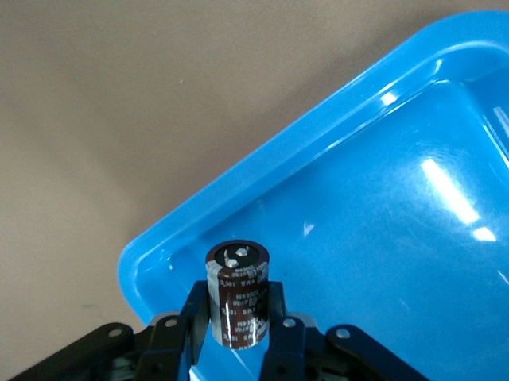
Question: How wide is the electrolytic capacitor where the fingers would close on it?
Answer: 1.1 in

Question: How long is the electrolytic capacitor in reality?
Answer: 2.0 in

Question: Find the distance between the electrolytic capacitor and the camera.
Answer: 5.3 in

